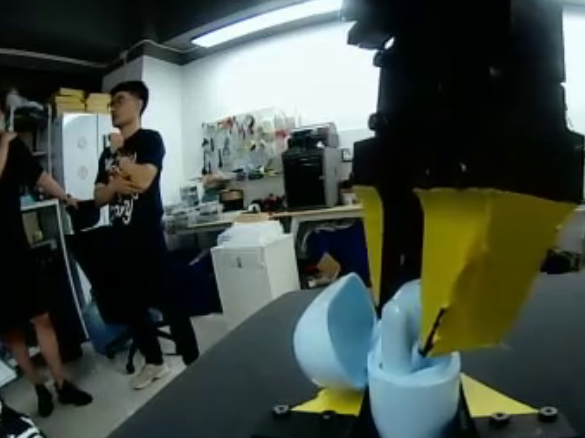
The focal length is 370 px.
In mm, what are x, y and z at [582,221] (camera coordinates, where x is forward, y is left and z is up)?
(2339, -2384, 9)

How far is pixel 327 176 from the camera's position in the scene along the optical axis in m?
2.694

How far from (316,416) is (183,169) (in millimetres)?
4076

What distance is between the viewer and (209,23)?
313.2cm

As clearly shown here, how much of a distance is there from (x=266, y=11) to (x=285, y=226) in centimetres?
183.7

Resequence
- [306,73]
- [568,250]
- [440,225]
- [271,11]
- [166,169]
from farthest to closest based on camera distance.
[166,169] → [306,73] → [271,11] → [568,250] → [440,225]

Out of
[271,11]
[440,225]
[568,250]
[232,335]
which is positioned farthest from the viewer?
[271,11]

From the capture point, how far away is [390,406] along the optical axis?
0.075 meters

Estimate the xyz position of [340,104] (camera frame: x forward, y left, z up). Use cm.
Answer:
(309.5, -38.1, 100.8)

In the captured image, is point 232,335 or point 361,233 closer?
point 232,335

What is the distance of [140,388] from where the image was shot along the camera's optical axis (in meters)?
1.864

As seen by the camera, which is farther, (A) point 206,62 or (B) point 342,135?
(A) point 206,62

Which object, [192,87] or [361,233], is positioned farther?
[192,87]

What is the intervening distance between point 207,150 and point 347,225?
182.2 centimetres

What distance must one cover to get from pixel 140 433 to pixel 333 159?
8.604 ft

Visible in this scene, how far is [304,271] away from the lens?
9.142 feet

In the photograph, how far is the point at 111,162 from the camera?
1.592 meters

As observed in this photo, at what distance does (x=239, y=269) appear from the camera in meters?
2.300

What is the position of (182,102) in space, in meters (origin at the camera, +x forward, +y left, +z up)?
(3.902, 1.336, 1.287)

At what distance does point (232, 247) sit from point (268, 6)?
2.109 metres

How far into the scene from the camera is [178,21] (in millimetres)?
3260

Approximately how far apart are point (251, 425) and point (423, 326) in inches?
12.02

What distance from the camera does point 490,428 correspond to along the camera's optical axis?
6.1cm
